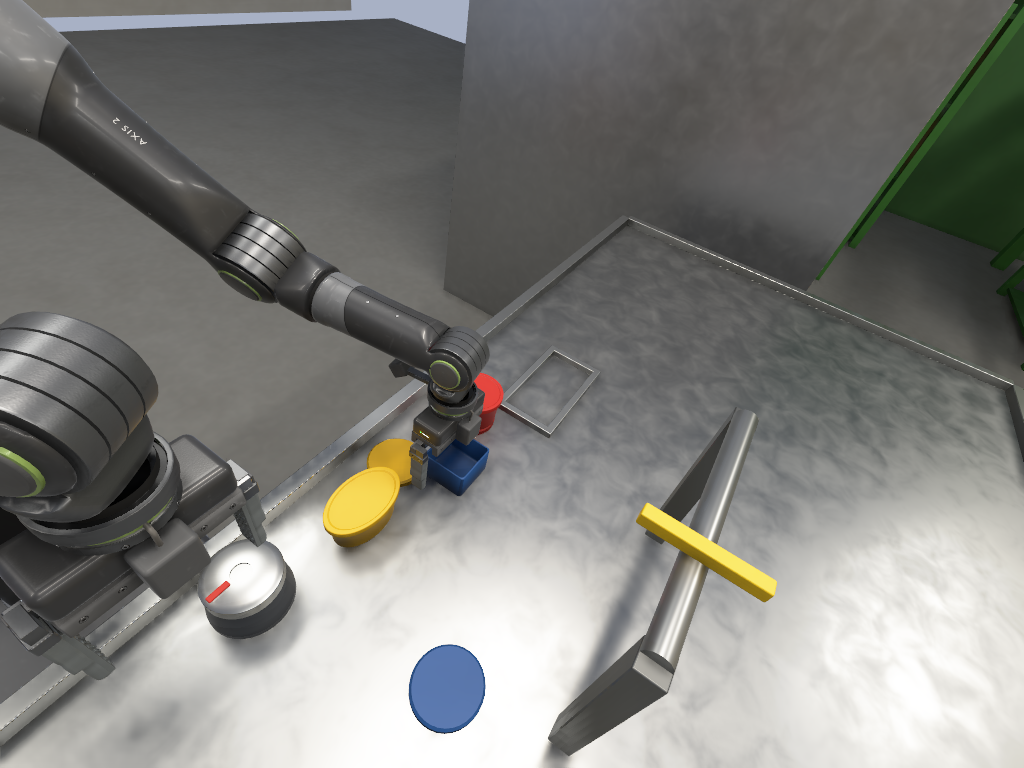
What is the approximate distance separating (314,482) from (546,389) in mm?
455

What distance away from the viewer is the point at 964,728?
644 mm

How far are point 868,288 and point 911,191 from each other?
207.1cm

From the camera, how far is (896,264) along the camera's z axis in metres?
3.949

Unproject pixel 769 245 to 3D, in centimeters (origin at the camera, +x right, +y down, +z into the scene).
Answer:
(87.3, -47.0, 164.2)

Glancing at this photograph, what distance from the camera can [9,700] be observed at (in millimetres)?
479

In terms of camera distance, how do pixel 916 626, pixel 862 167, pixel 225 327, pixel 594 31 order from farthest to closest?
pixel 225 327 → pixel 594 31 → pixel 862 167 → pixel 916 626

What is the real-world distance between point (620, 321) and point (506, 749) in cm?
88.4

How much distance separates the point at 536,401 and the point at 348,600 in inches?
18.53

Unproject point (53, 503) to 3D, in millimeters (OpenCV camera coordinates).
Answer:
(-214, 56, 226)

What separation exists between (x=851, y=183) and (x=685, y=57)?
0.628m

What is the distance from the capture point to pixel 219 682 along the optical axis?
0.539 metres

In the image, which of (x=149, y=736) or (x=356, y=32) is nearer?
(x=149, y=736)

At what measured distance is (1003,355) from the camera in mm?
3182

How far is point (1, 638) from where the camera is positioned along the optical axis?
1.014 metres

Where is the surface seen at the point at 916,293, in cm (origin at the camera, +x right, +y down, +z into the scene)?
(302.7, -67.7, 362.3)

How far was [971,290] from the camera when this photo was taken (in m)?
3.843

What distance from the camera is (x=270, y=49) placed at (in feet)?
16.676

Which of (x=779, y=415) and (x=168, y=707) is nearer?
(x=168, y=707)

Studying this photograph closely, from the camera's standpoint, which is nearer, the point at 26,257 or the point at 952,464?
the point at 952,464

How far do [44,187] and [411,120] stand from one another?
8.836 feet

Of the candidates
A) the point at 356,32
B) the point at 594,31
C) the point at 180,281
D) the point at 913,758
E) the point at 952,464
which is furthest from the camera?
the point at 356,32

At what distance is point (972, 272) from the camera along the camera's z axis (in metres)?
4.116
